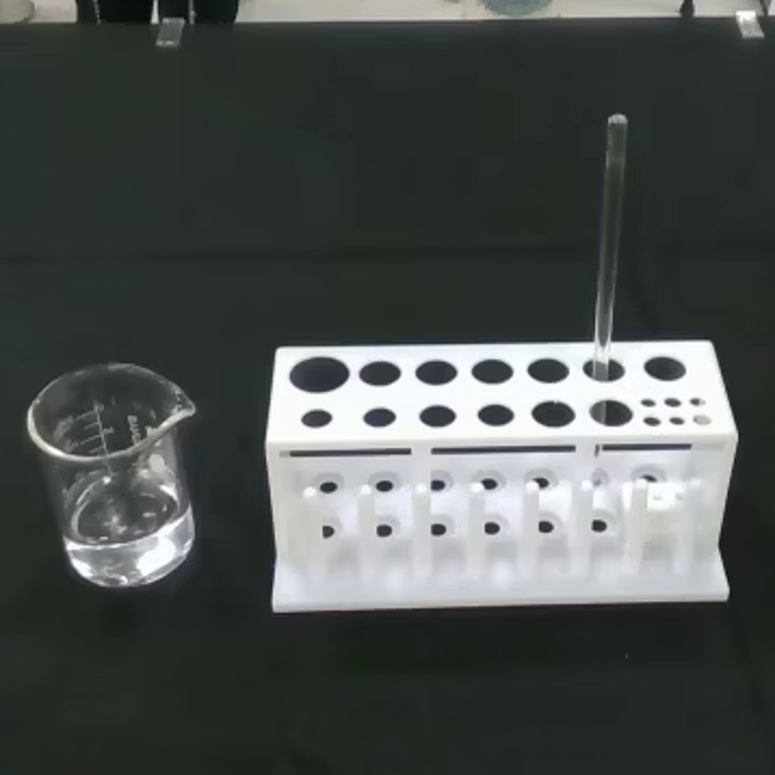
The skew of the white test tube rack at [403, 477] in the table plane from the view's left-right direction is 0°.
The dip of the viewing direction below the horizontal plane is 42°.
